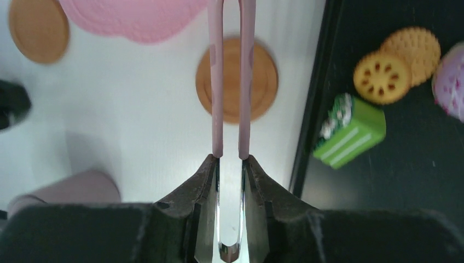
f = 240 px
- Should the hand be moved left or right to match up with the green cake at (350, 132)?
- Going by the photo, right.
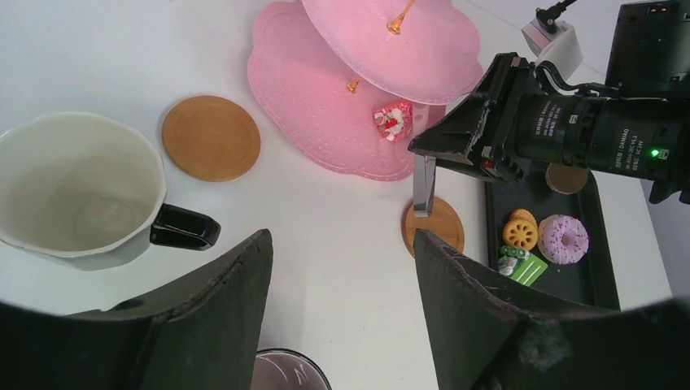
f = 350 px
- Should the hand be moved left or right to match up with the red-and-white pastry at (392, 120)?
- Going by the photo, right.
